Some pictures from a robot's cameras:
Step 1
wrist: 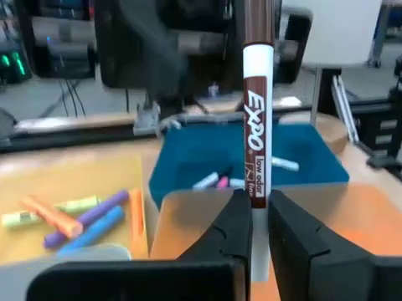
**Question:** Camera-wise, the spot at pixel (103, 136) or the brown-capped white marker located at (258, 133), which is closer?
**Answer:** The brown-capped white marker located at (258, 133).

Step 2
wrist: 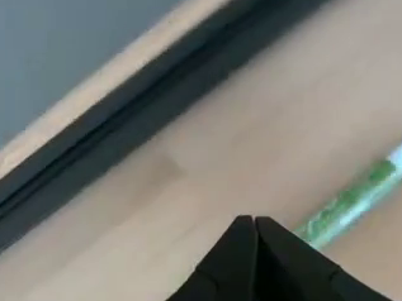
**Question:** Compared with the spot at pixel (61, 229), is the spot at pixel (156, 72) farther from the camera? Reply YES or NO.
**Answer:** NO.

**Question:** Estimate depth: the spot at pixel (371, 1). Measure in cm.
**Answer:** 14.3 cm.

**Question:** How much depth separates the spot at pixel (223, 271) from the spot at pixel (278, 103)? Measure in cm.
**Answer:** 7.5 cm.

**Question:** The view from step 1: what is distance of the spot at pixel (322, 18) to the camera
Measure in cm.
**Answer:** 39.4 cm.

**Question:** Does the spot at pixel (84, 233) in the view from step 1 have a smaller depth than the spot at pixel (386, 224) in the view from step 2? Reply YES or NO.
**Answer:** NO.

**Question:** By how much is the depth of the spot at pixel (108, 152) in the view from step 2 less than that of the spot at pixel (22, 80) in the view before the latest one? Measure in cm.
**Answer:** 420.4 cm.

